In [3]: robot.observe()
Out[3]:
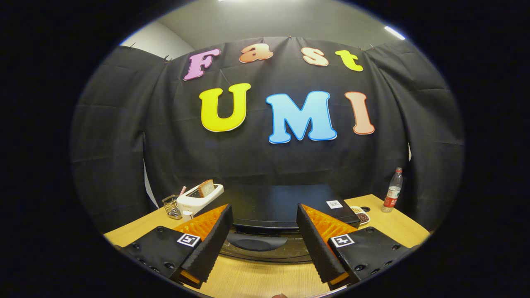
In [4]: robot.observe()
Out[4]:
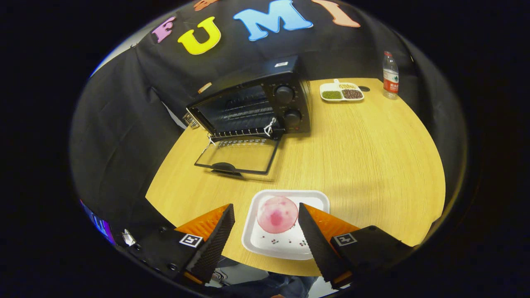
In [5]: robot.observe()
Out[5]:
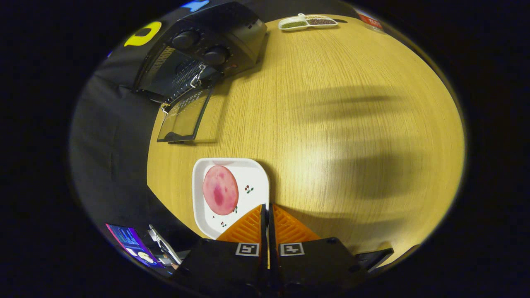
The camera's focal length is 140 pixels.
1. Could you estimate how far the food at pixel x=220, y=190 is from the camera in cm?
18.2 cm
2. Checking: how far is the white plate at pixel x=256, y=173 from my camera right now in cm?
16.4 cm
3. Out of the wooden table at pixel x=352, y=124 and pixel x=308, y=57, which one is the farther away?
pixel x=308, y=57
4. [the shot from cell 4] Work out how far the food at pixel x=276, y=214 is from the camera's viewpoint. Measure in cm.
22.4 cm
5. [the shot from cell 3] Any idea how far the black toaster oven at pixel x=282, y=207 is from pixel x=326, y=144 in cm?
50.4 cm
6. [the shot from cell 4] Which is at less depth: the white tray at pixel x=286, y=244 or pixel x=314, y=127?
the white tray at pixel x=286, y=244
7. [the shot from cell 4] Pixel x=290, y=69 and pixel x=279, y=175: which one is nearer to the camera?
pixel x=290, y=69
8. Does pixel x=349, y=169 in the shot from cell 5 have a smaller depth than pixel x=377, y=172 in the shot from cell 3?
yes
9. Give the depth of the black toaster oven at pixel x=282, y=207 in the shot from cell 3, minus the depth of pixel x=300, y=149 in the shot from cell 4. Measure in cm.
-4.3 cm
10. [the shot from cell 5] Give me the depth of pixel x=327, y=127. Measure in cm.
13.1 cm
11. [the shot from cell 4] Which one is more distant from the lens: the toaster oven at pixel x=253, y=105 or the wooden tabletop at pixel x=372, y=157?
the toaster oven
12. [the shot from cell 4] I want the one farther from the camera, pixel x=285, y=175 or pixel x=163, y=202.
pixel x=163, y=202
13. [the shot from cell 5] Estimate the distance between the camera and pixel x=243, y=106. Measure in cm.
19.4 cm
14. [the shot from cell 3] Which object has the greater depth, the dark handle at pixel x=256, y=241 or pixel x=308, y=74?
pixel x=308, y=74
